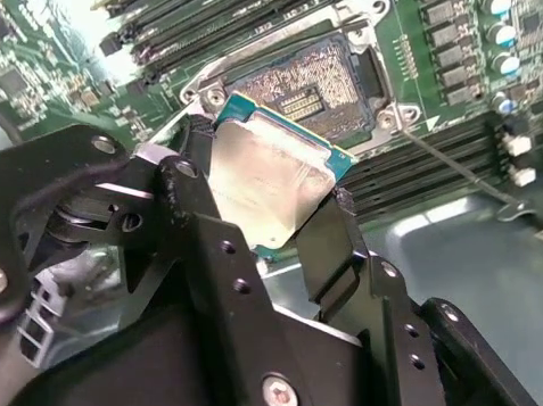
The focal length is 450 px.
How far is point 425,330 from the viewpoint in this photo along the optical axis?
101 mm

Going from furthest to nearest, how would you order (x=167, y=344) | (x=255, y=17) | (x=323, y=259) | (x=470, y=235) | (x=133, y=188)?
(x=470, y=235), (x=255, y=17), (x=323, y=259), (x=133, y=188), (x=167, y=344)

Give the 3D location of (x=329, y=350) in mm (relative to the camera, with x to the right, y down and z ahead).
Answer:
(11, 28, 87)

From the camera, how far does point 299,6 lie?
19.6cm

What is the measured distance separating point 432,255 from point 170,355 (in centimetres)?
20.6

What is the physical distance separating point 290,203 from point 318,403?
8.5cm

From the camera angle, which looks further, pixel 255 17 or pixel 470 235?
pixel 470 235

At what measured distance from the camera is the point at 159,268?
0.307 ft

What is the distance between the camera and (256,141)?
14.3cm

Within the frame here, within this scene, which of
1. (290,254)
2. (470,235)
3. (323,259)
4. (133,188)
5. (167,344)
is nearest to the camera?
(167,344)

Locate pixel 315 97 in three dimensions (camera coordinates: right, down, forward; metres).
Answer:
(0.021, -0.050, 0.218)

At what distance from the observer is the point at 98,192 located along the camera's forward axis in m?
0.10

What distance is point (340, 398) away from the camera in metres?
0.08

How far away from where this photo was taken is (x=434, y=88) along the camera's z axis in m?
0.22

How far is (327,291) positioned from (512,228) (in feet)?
0.50

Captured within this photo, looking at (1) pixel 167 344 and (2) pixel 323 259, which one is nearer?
(1) pixel 167 344

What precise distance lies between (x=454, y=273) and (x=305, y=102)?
11.2 cm

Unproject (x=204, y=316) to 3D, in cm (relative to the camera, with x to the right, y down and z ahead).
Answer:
(-1.1, 1.8, 7.2)

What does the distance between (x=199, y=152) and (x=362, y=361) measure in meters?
0.07

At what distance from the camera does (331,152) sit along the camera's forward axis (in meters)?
0.14

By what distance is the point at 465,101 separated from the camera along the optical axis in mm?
228

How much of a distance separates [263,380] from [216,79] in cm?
17.1
